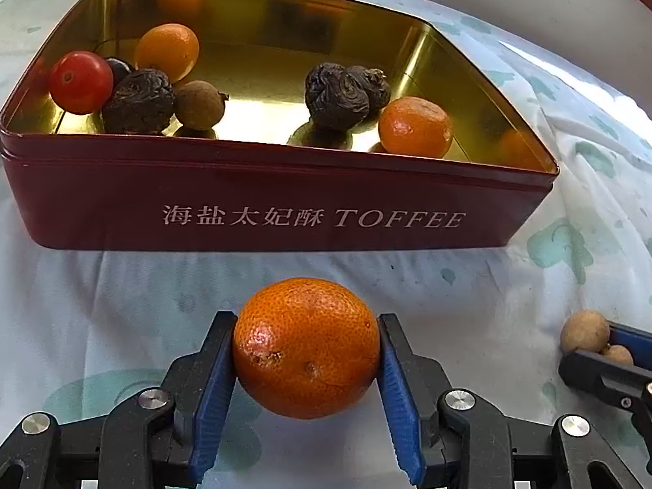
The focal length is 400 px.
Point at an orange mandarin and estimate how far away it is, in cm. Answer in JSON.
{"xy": [307, 348], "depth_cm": 9.7}
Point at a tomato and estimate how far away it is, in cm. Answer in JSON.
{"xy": [81, 81], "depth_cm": 14.6}
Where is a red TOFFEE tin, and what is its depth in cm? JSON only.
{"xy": [277, 211], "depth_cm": 13.7}
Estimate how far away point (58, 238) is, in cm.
12.5
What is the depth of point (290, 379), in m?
0.10
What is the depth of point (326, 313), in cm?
10.2
